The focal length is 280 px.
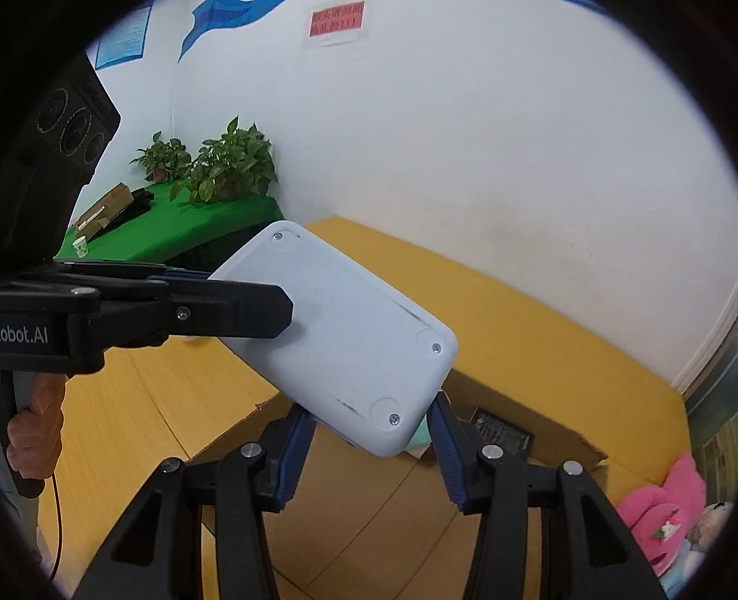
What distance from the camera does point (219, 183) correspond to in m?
0.880

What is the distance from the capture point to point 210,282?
0.262 ft

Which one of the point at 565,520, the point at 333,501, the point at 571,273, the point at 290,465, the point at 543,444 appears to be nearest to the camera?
the point at 565,520

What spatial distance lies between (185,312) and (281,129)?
3.716 ft

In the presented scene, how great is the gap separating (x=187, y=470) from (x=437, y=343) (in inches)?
4.11

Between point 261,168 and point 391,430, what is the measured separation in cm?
112.9

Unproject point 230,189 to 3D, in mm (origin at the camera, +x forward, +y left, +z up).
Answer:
(956, 568, 524)

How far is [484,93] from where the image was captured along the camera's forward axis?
48.2 cm

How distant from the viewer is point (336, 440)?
35.0cm

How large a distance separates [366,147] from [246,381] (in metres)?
0.732

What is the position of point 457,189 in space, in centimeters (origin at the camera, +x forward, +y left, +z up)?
(66.9, -22.9, 34.5)

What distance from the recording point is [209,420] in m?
0.346

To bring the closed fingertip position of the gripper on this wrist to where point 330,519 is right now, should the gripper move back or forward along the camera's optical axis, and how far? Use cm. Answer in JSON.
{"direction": "forward", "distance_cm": 13.9}

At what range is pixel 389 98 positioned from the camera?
0.618 m

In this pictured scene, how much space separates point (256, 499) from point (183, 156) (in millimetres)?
2112

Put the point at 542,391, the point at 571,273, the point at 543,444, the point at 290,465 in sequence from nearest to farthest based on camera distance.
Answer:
the point at 290,465
the point at 543,444
the point at 542,391
the point at 571,273

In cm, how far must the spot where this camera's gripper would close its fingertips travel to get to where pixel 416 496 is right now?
25.7

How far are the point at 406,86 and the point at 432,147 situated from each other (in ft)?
0.656

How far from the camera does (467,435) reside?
0.087 meters

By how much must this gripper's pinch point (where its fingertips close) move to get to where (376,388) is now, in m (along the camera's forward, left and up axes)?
(-0.025, -0.001, 0.010)

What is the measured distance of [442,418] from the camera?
99 millimetres

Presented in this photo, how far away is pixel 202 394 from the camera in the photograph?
0.376m

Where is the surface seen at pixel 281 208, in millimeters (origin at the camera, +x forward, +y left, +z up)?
(1104, 385, 474)

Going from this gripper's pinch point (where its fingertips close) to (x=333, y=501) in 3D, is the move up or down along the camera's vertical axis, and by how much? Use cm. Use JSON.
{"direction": "down", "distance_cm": 18.1}

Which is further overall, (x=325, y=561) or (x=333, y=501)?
(x=333, y=501)

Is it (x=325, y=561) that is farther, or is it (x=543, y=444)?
(x=543, y=444)

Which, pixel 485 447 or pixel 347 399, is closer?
pixel 485 447
